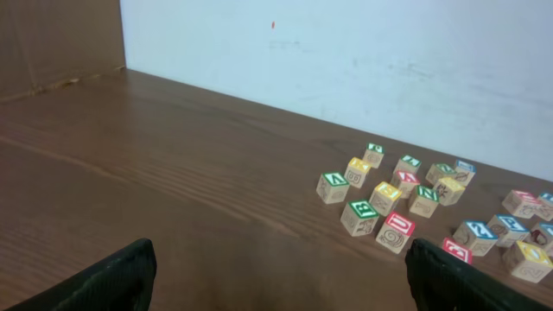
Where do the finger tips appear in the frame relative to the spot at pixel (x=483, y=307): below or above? above
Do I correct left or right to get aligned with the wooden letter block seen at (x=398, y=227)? right
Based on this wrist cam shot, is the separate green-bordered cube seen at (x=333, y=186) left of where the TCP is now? no
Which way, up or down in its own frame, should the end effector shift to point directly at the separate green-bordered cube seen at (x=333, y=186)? down
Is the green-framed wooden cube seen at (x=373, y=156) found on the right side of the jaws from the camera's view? yes
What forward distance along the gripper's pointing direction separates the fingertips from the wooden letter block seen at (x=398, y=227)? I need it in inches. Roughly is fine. 7 inches
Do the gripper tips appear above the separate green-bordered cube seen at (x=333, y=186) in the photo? no
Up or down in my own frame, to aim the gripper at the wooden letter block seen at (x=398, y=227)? down
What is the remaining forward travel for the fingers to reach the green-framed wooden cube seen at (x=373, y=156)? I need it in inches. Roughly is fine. 14 inches
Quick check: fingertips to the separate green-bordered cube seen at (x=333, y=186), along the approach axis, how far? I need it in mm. 241 millimeters
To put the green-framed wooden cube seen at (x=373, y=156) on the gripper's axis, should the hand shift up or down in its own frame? down
